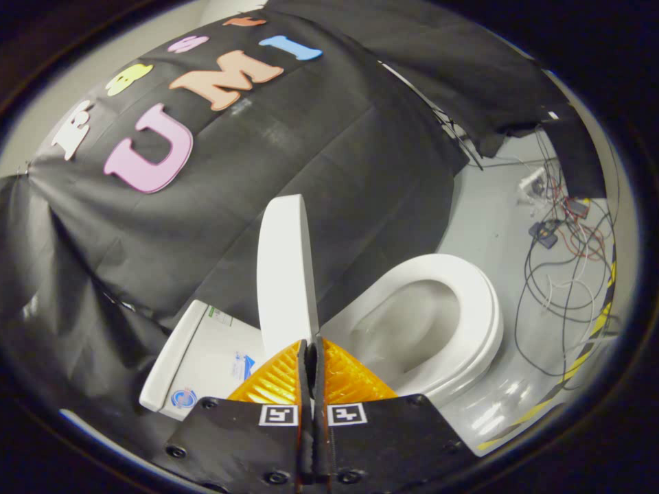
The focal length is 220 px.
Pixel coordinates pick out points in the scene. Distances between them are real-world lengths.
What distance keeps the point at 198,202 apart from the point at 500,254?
3.350 ft

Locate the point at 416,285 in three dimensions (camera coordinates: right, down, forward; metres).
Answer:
(0.172, 0.084, 0.415)

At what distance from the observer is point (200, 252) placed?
0.610 m

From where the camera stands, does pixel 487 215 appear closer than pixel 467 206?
Yes

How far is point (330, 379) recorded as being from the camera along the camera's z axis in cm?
9.0

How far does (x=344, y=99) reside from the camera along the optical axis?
657 millimetres

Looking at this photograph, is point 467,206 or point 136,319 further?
point 467,206

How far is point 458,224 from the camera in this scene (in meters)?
0.911

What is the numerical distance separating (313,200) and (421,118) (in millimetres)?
689

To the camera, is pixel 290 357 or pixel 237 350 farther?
pixel 237 350

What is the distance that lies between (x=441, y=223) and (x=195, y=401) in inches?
40.45

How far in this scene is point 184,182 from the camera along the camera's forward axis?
560 mm

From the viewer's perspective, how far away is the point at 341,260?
2.459 ft

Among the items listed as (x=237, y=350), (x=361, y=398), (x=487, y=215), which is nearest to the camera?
(x=361, y=398)

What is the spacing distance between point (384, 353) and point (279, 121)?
81.5cm

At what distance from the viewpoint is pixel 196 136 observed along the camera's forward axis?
0.536 meters

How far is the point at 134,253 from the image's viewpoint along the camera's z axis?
53.1 cm

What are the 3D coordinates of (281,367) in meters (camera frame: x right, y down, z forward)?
(-0.024, 0.071, 0.099)

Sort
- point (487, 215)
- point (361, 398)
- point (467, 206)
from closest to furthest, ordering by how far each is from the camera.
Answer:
point (361, 398)
point (487, 215)
point (467, 206)

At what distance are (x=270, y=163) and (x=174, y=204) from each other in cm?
33.7

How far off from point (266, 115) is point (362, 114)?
347 millimetres

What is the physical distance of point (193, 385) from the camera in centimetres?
23.5

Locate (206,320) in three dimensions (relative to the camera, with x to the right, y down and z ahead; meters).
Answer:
(-0.259, 0.179, 0.403)
